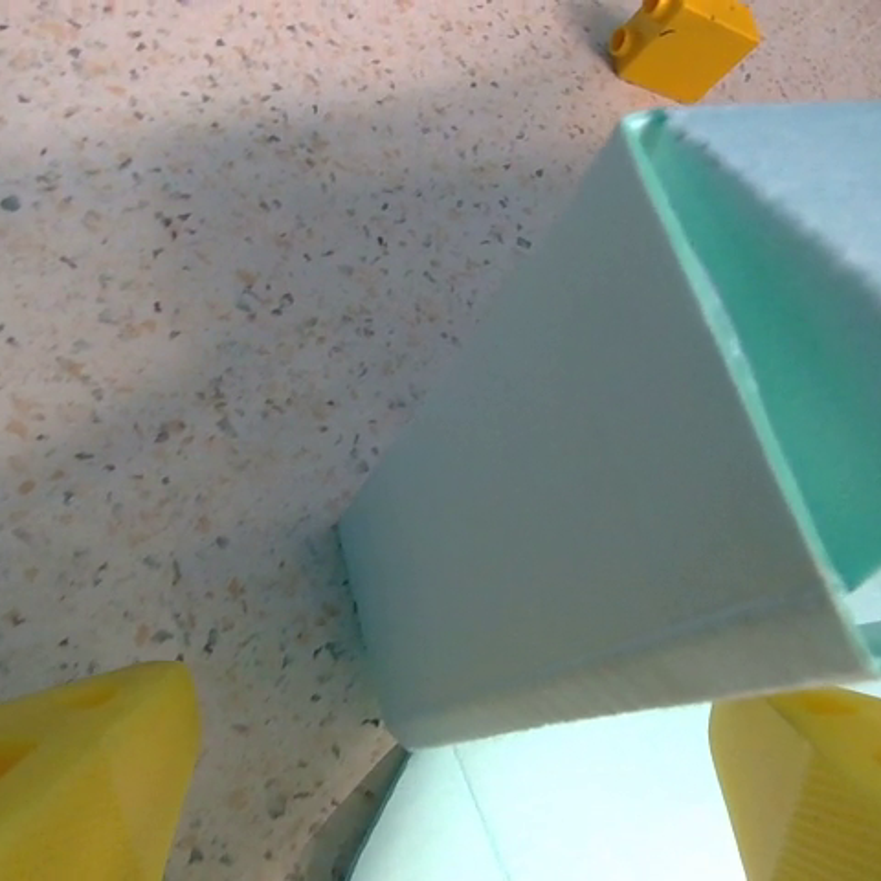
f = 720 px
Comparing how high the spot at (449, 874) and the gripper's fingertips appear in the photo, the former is lower.
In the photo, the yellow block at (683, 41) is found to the right of the gripper.
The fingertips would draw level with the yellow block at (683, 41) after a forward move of 20 cm.
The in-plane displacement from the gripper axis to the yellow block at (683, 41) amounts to 7 cm right and 8 cm up.
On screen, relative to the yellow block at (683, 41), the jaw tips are lower.
